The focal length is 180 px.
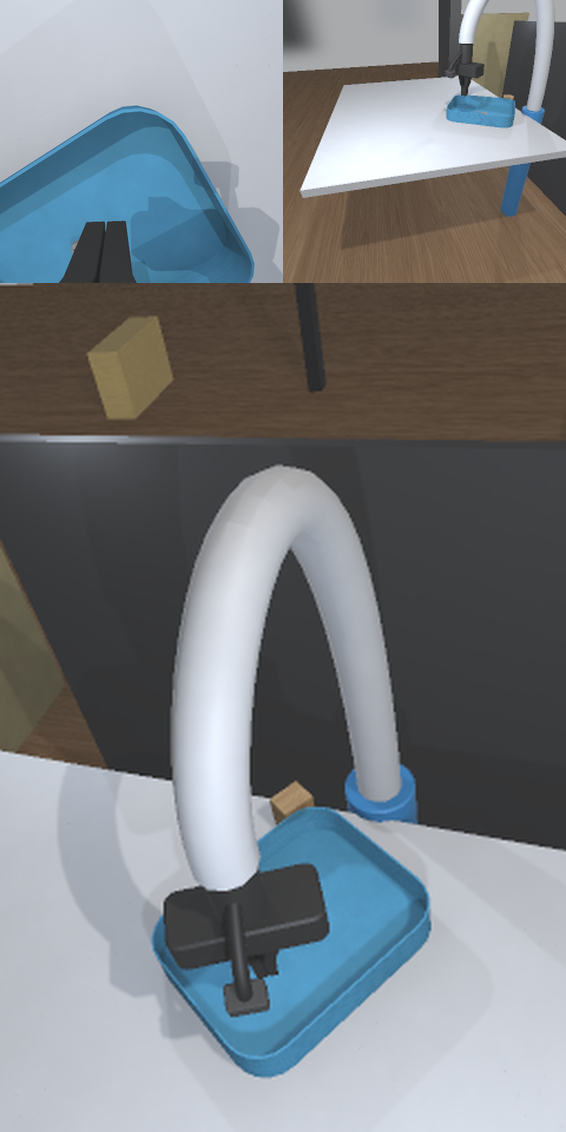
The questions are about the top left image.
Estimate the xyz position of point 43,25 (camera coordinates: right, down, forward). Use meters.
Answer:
(-0.086, -0.101, 0.154)

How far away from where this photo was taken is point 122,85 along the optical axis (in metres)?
0.172

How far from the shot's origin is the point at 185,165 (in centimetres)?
19.4

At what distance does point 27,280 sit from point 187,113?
0.269 metres

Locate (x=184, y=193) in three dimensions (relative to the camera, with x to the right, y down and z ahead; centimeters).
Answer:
(4.6, 5.6, 20.1)

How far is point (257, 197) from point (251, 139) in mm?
69

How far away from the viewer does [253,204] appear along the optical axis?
0.215 m

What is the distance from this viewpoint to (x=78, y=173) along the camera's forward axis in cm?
18.5

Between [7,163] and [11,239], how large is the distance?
89 mm

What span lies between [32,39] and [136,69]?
0.096 meters

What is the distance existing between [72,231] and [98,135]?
0.377 ft

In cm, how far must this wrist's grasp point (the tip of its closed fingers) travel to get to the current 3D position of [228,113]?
16.0

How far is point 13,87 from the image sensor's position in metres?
0.163

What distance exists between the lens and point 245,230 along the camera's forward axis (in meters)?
0.223

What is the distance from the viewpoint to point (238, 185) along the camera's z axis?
8.17 inches

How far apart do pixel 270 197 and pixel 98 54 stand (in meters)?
0.237

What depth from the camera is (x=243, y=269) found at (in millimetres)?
186

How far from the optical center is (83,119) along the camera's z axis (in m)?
0.176

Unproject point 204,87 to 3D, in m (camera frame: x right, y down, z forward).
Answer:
(0.060, -0.052, 0.180)
